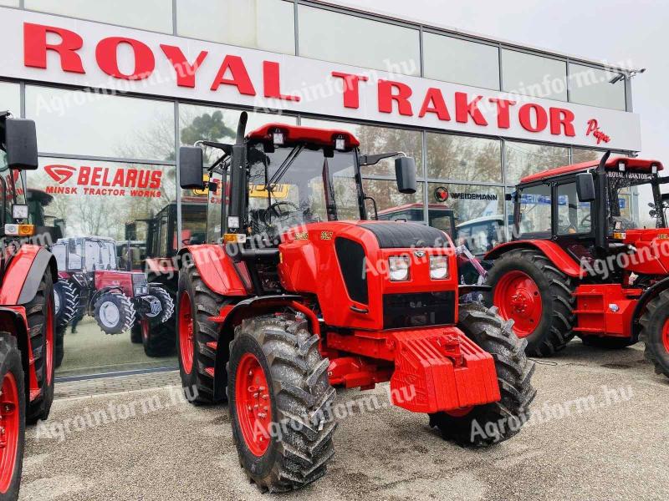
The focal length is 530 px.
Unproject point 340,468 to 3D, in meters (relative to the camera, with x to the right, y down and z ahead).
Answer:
(0.04, 1.50, 3.65)

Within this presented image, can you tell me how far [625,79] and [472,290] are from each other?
34.1 feet

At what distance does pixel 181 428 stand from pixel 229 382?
1.16 m

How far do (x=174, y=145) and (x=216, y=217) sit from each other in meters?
2.15

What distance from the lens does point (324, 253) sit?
3.82 metres

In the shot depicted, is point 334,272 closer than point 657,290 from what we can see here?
Yes

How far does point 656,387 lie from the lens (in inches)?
218

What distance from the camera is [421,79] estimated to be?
9.17m

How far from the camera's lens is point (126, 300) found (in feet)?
23.1

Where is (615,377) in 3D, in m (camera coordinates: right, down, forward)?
(3.19, 1.44, 6.04)

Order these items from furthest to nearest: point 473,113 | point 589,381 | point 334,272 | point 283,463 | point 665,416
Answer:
point 473,113, point 589,381, point 665,416, point 334,272, point 283,463

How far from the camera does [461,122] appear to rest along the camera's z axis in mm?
9547

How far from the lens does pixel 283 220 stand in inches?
176

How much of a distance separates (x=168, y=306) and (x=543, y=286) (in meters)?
5.04

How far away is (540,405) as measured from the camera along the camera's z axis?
498 centimetres

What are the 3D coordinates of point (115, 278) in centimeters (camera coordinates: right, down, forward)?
(-287, 37, 698)

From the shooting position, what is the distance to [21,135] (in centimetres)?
347

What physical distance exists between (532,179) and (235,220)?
5.13m

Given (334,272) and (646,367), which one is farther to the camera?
(646,367)

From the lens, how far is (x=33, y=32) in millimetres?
6324

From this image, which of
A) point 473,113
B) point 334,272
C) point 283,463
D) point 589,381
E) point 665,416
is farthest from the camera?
point 473,113

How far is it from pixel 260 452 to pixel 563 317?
15.6ft

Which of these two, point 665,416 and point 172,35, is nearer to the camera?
point 665,416
